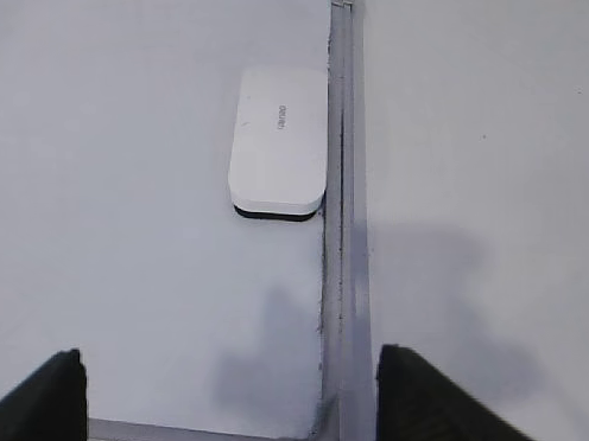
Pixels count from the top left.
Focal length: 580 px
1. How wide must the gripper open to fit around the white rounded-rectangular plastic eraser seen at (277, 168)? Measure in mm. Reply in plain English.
The breadth of the white rounded-rectangular plastic eraser seen at (277, 168) is about 61 mm.
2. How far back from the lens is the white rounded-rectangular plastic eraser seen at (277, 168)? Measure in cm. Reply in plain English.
The white rounded-rectangular plastic eraser seen at (277, 168) lies at roughly 37.5 cm from the camera.
